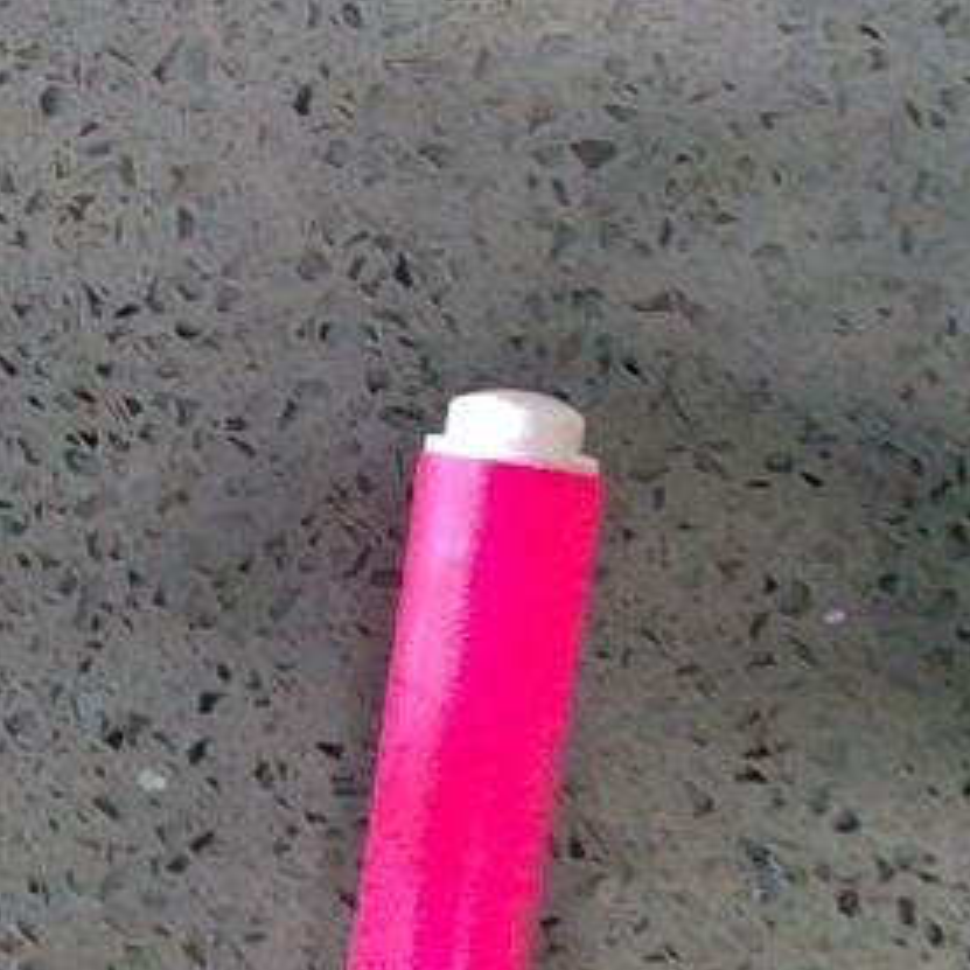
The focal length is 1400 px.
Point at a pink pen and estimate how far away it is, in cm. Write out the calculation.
Pixel: (506, 485)
Edges: (371, 817), (548, 842)
Apparent span = √((548 - 371)² + (842 - 817)²) = 179 px
Physical span ≈ 1.5 cm
Depth = focal length × physical span / apparent span = 1400 × 1.5 / 179 = 11.7 cm
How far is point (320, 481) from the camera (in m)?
0.126
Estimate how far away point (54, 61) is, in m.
0.129
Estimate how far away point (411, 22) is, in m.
0.127
